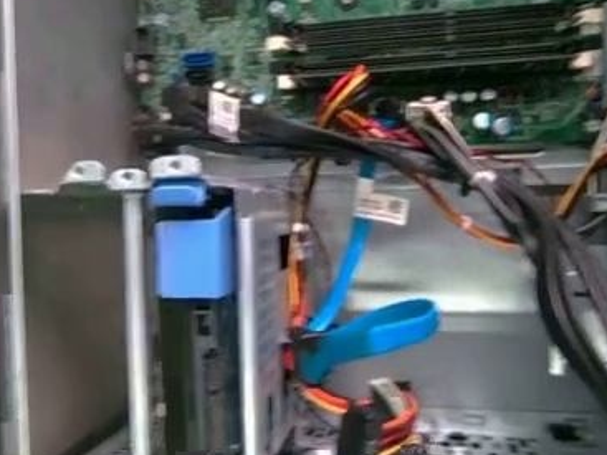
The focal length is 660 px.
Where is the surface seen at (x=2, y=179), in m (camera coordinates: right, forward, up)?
(-0.103, 0.219, 0.016)

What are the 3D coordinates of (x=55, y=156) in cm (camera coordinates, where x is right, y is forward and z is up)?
(-11.1, 28.6, 3.2)

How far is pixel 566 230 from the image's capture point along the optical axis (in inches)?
10.40

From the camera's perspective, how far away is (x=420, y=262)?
0.360m

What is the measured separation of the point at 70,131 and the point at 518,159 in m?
0.219

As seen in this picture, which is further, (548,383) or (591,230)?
(548,383)

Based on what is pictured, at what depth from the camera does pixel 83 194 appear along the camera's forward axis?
250 mm

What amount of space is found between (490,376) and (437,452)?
0.054m

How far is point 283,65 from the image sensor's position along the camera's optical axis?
33.6 cm

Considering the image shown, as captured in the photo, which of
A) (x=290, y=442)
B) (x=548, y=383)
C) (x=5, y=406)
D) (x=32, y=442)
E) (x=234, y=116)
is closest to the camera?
(x=5, y=406)

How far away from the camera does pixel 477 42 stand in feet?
1.079

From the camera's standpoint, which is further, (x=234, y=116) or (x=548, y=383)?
(x=548, y=383)

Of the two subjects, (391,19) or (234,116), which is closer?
(234,116)

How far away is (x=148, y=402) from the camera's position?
228 mm

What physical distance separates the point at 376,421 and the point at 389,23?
0.724ft

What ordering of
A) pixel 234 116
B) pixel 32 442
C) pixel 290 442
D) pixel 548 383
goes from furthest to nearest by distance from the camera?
1. pixel 548 383
2. pixel 290 442
3. pixel 234 116
4. pixel 32 442

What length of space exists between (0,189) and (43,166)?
60 mm

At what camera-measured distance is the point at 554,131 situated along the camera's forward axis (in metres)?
0.330

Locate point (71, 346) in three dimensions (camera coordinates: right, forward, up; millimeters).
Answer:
(-105, 292, -54)

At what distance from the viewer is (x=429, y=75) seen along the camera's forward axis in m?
0.323

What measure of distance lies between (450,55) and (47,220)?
0.683 ft

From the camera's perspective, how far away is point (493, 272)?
0.353m

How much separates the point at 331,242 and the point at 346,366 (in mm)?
69
